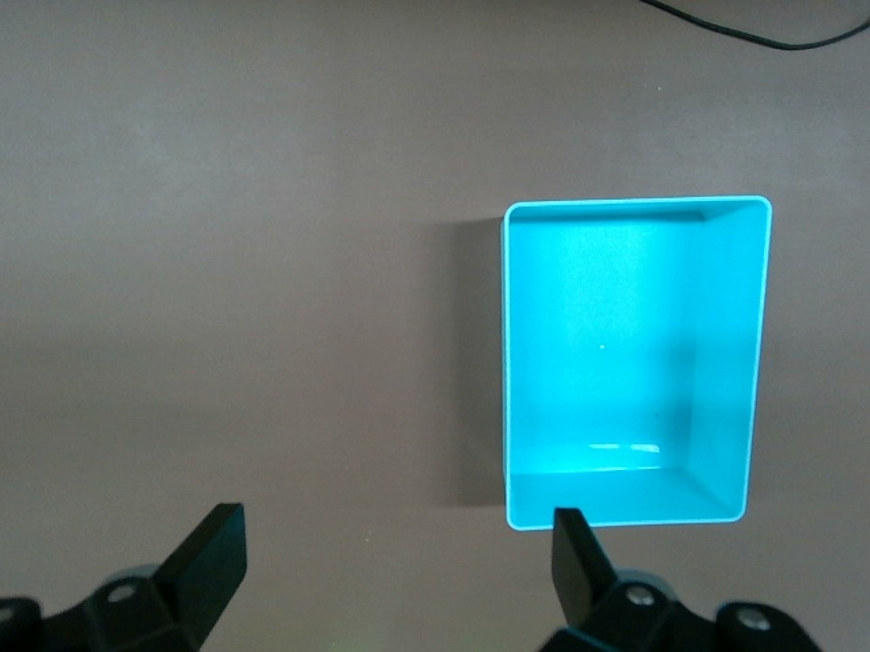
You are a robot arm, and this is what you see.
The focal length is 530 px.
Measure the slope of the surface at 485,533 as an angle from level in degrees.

0

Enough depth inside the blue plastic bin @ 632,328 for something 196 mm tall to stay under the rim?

No

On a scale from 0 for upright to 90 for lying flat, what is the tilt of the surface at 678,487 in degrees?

2

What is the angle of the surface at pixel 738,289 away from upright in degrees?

4

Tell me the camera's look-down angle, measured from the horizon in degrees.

79

